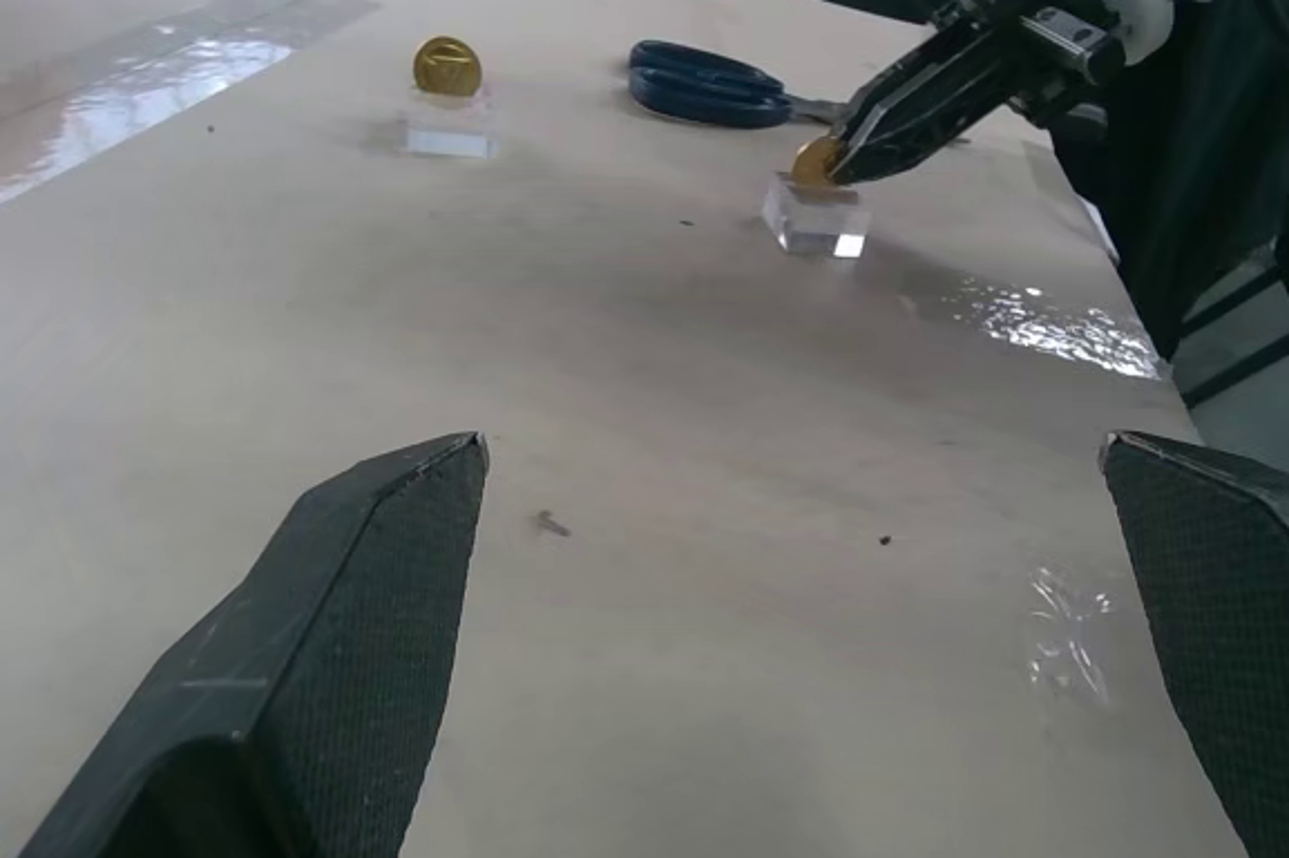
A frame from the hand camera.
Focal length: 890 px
(1) If the gold coin at pixel column 443, row 68 is dragged toward the scissors at pixel column 682, row 83, which side of the gold coin at pixel column 443, row 68 trails, right or left?
Options: left | right
Solution: left
(2) A cursor meant for the gold coin at pixel column 443, row 68 was placed on the scissors at pixel column 682, row 83 by mistake. Which direction, as seen in this photo, corrects it: right or left?
Options: right | left
Solution: left
